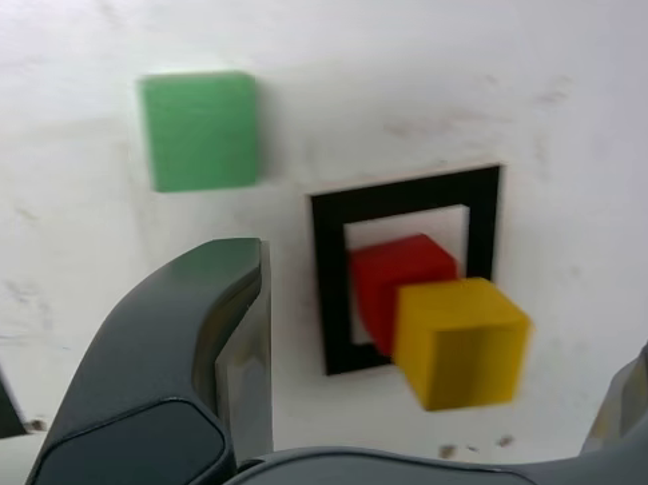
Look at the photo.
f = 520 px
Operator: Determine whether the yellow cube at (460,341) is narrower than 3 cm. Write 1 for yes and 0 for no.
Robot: 0
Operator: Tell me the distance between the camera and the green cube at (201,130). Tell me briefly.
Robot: The green cube at (201,130) sits 19.8 cm from the camera.
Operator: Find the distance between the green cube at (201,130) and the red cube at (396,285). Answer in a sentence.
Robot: The straight-line distance between the green cube at (201,130) and the red cube at (396,285) is 10.6 cm.
